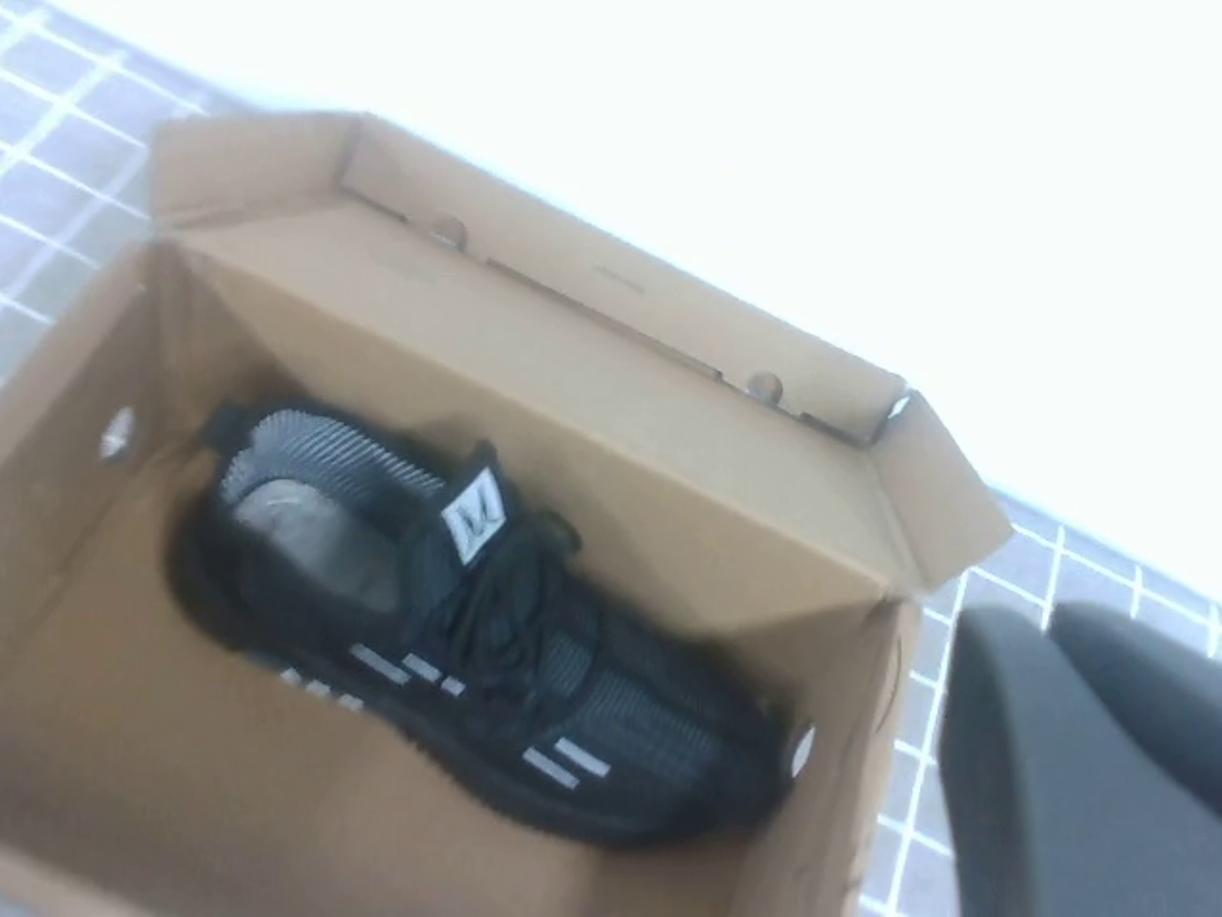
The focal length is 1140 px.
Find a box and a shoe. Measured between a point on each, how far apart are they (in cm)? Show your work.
Box: at (757, 486), depth ≈ 46.8 cm
Shoe: at (396, 581), depth ≈ 41.7 cm
Offset across the image ≈ 14.3 cm
Depth offset = 46.8 - 41.7 = 5.1 cm
Straight-line distance = √(offset across the image² + depth offset²) = √(14.3² + 5.1²) = 15.2 cm
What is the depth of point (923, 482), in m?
0.52
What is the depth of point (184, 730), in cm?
44.3
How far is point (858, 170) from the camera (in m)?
0.55
